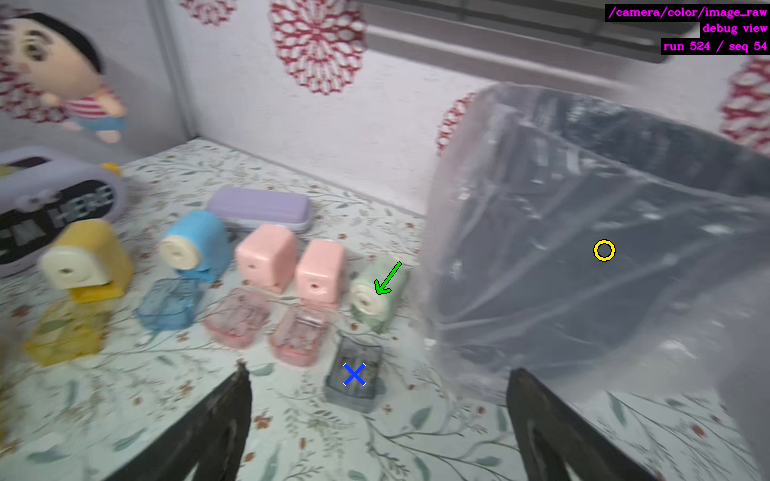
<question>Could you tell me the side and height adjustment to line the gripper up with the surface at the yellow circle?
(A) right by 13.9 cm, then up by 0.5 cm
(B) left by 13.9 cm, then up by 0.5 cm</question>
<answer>A</answer>
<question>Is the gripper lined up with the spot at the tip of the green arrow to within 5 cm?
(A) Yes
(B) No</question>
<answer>B</answer>
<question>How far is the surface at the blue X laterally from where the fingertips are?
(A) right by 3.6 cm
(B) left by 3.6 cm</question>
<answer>B</answer>
